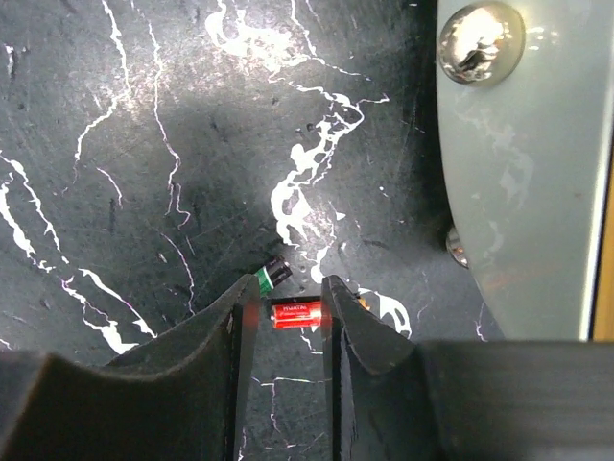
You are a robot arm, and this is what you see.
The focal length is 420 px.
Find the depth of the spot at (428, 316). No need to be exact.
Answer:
21 cm
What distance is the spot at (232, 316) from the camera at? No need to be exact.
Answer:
11 cm
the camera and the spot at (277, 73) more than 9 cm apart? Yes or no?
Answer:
yes
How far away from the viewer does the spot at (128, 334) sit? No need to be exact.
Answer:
18 cm
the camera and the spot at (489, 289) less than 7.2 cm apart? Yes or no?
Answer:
no
